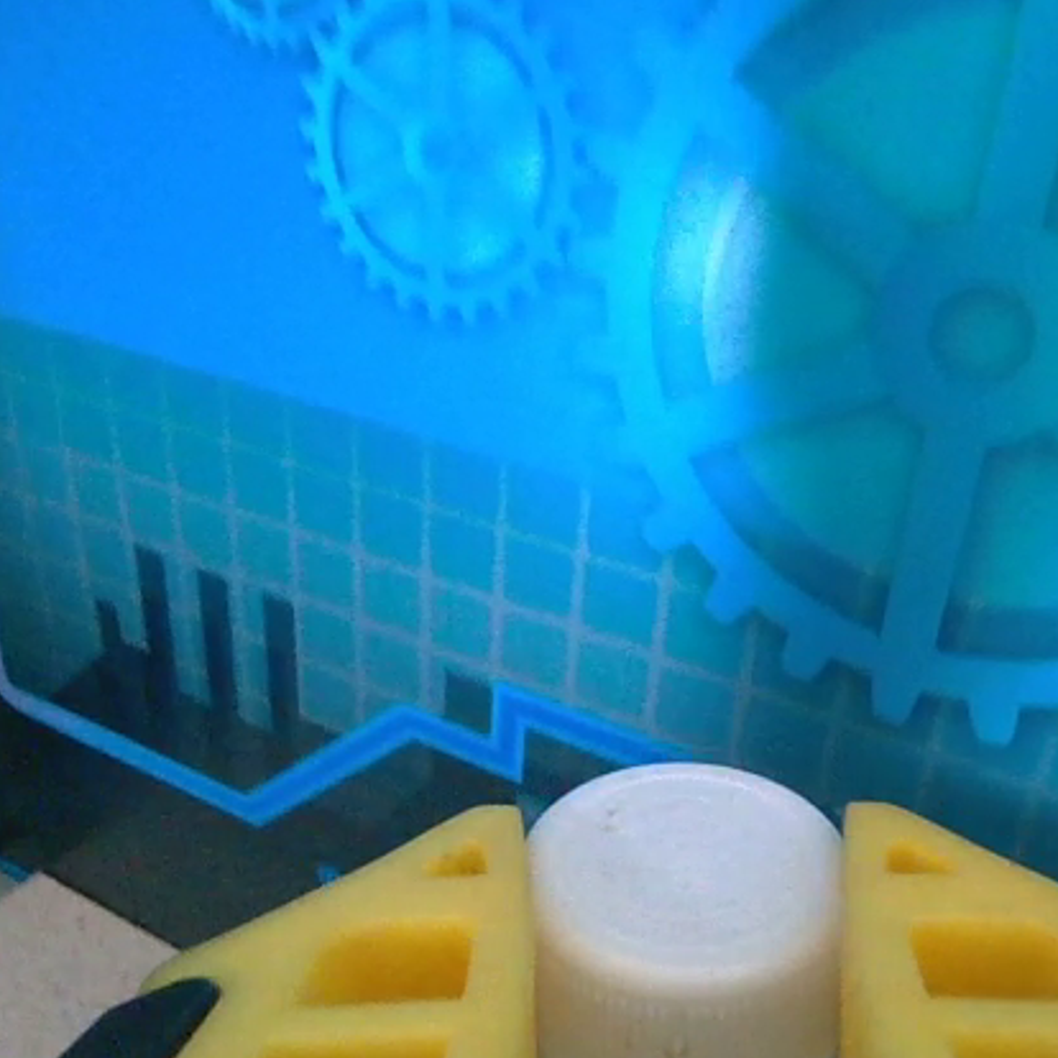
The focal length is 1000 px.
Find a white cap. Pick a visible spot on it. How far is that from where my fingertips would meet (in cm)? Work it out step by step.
Where the fingertips would meet: at (690, 870), depth ≈ 9.3 cm
White cap: at (686, 882), depth ≈ 8.2 cm
Forward = object depth − fingertip depth = 8.2 − 9.3 = -1.1 cm
Right of the fingertips ≈ -0.1 cm
Down from the fingertips ≈ -0.3 cm
Distance = √(forward² + right² + down²) = √((-1.1)² + (-0.1)² + (-0.3)²) = 1.1 cm
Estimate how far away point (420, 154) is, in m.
0.369
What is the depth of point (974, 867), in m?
0.077
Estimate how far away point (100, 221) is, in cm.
44.7
